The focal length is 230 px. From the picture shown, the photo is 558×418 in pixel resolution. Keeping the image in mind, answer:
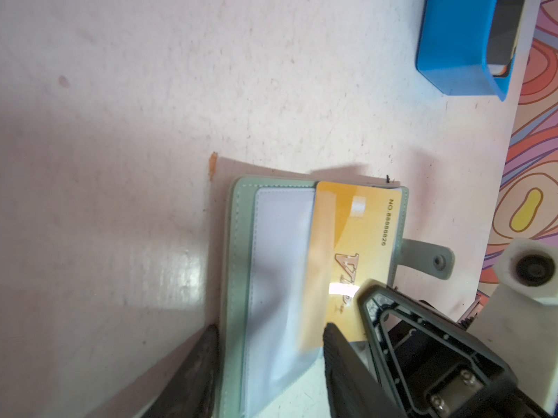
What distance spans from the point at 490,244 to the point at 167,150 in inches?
29.71

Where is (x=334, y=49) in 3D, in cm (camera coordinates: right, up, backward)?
(2.6, 7.0, -11.0)

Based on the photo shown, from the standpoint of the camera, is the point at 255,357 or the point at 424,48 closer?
the point at 255,357

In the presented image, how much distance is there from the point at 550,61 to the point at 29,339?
0.86 metres

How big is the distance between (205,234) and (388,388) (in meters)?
0.13

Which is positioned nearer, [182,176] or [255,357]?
[182,176]

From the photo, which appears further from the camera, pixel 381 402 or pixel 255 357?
pixel 255 357

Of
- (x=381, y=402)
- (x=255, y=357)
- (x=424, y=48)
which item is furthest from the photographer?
(x=424, y=48)

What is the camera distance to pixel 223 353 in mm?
93

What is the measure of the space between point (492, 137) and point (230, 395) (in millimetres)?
498

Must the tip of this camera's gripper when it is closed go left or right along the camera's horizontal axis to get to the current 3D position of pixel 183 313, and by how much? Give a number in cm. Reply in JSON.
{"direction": "left", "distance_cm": 3.2}

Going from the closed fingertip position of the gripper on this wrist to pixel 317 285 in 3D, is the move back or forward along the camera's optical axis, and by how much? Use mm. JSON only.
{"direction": "forward", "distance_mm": 28}

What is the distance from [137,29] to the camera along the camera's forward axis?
6.1 cm

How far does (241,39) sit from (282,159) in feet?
0.14

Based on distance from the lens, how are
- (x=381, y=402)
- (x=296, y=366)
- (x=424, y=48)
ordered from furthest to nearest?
1. (x=424, y=48)
2. (x=296, y=366)
3. (x=381, y=402)

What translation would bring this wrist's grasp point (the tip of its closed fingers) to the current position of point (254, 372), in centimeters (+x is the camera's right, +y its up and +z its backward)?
(-0.7, -1.8, -1.0)

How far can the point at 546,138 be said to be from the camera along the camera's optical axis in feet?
1.70

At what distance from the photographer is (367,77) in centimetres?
13.2

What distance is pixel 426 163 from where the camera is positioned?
213 millimetres

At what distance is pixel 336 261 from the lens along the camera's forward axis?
0.13 meters

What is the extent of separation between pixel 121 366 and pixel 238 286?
0.143 ft

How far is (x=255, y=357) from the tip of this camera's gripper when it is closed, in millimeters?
16

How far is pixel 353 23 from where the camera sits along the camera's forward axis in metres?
0.12

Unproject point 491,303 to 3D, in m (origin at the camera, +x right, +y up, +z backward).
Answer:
(0.146, -0.061, -0.166)

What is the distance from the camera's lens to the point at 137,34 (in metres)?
0.06

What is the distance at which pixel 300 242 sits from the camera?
109mm

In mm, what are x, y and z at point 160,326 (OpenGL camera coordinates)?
(-42, -39, -82)
